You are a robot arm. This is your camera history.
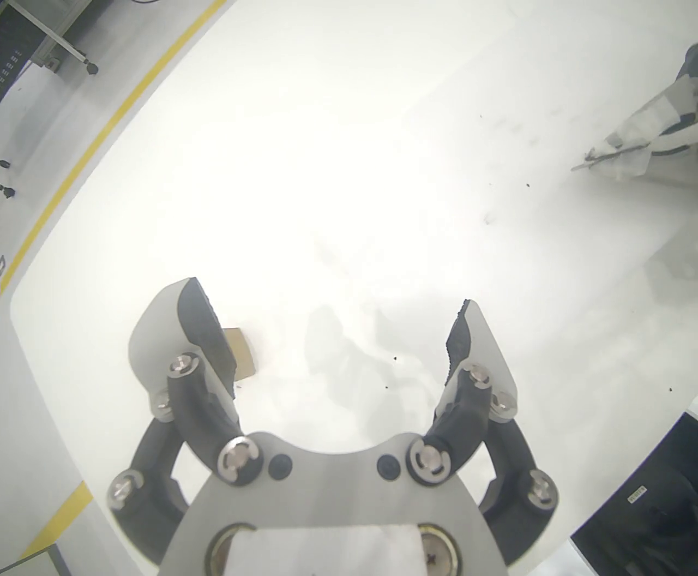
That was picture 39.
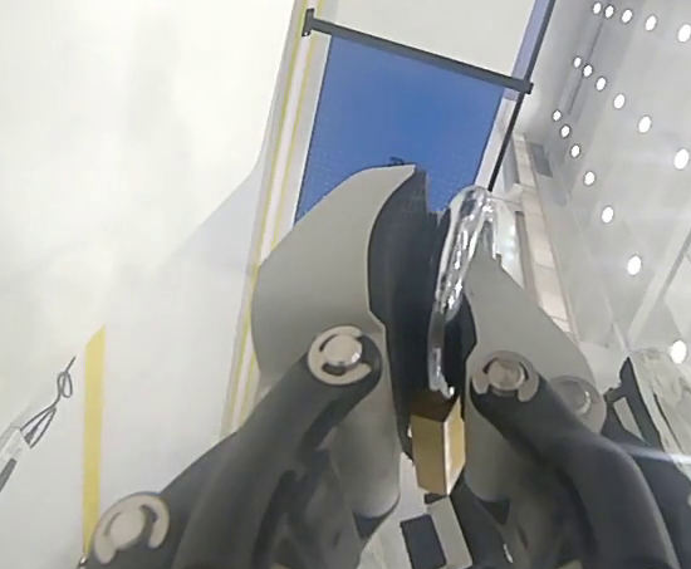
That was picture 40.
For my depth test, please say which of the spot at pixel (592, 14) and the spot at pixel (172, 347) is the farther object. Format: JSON {"answer": "spot at pixel (592, 14)"}
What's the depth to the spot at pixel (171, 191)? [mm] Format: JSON {"answer_mm": 477}
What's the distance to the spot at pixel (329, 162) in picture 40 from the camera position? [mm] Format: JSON {"answer_mm": 3479}
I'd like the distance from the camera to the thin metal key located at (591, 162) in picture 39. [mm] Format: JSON {"answer_mm": 184}
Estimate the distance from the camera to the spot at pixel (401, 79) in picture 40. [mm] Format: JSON {"answer_mm": 3141}
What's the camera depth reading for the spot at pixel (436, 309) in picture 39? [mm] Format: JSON {"answer_mm": 201}
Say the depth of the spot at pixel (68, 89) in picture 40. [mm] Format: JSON {"answer_mm": 297}
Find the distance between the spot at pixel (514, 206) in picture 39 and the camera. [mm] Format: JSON {"answer_mm": 195}
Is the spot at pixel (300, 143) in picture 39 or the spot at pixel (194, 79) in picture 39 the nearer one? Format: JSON {"answer": "spot at pixel (300, 143) in picture 39"}
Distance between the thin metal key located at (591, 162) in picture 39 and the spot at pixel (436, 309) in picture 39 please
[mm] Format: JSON {"answer_mm": 163}
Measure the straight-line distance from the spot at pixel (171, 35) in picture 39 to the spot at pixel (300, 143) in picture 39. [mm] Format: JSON {"answer_mm": 2156}
